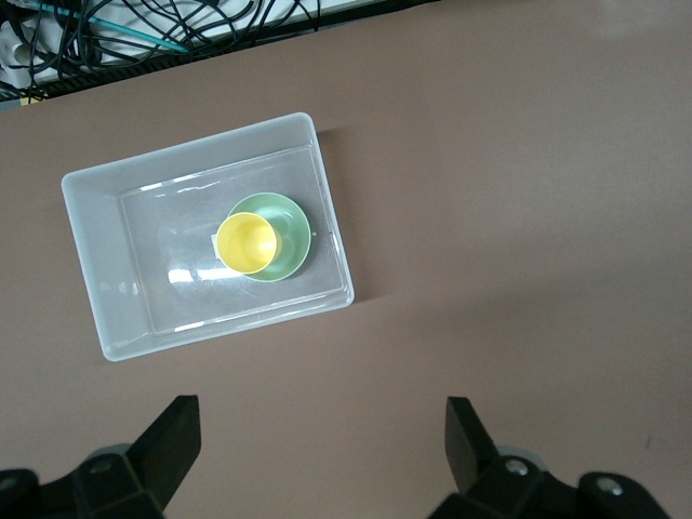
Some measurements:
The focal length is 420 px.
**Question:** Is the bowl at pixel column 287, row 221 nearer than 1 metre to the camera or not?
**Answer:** Yep.

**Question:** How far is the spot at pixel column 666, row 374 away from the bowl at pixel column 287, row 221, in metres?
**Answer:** 0.58

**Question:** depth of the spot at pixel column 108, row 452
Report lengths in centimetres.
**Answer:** 11

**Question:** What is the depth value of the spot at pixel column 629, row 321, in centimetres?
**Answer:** 59

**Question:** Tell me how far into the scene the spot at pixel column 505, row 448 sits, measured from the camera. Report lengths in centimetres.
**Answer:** 60

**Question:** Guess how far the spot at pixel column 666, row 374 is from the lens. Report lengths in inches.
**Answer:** 23

